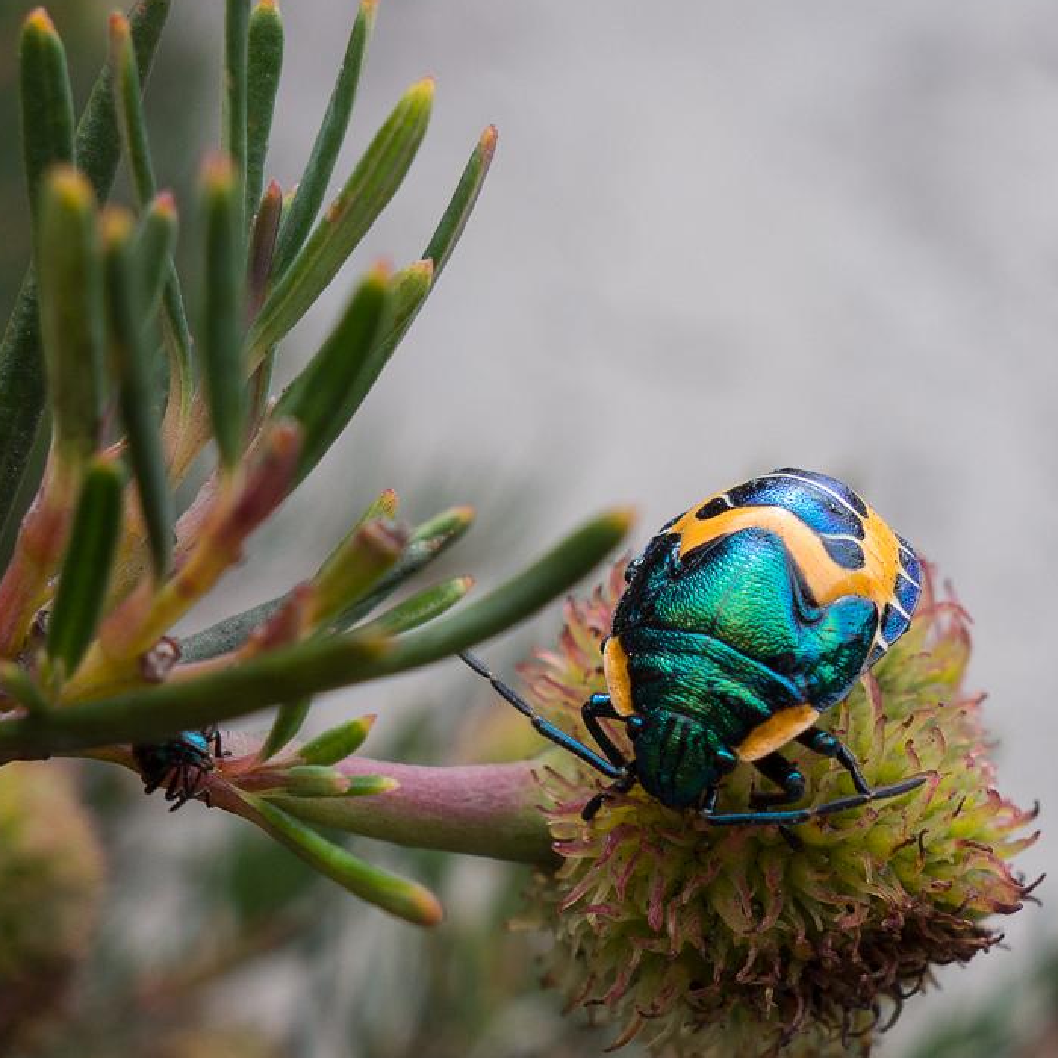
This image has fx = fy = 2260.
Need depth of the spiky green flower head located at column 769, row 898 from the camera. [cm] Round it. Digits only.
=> 8
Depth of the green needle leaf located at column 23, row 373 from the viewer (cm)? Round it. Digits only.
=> 7
